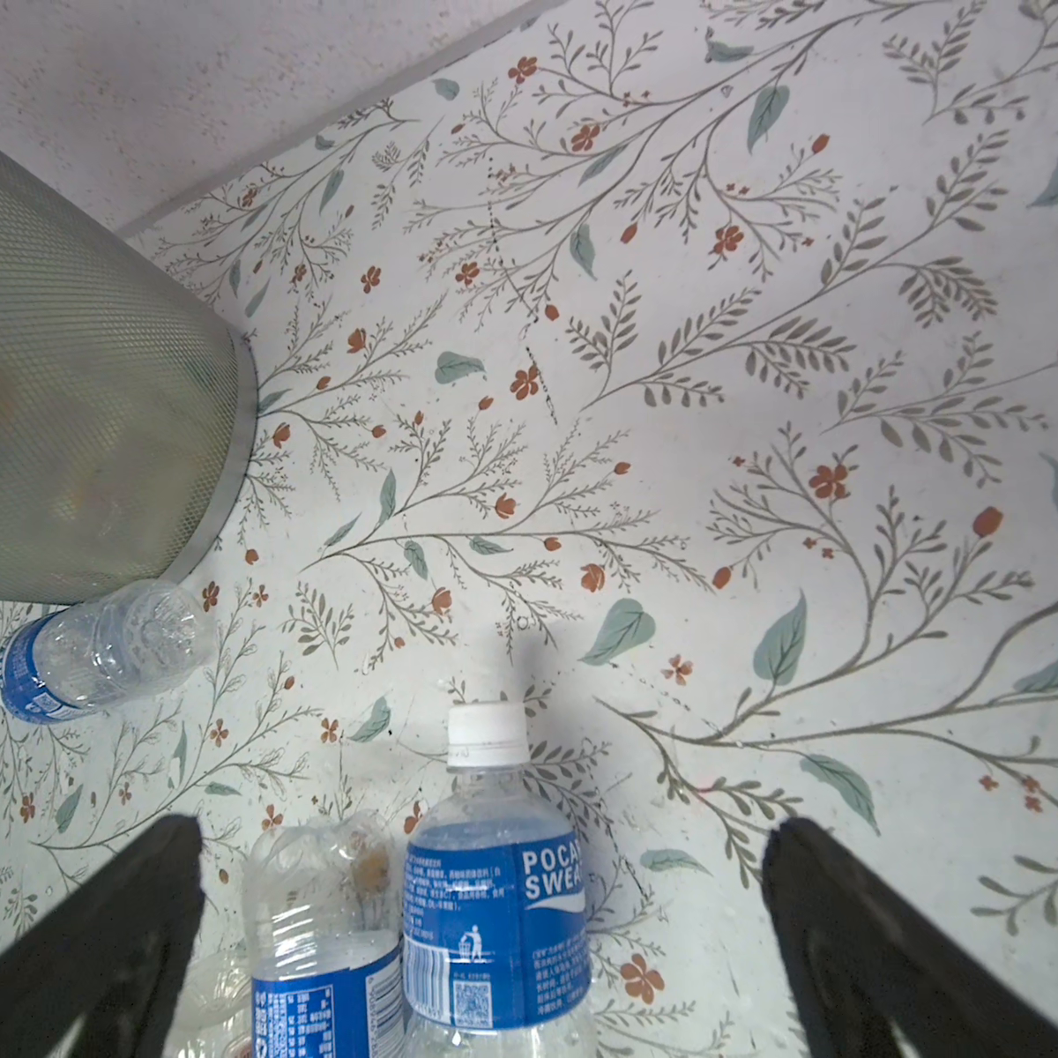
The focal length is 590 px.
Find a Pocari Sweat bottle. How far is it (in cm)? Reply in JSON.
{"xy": [496, 901], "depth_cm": 18.8}
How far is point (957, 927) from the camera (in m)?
0.18
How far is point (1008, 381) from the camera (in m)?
0.21
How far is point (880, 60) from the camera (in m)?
0.26
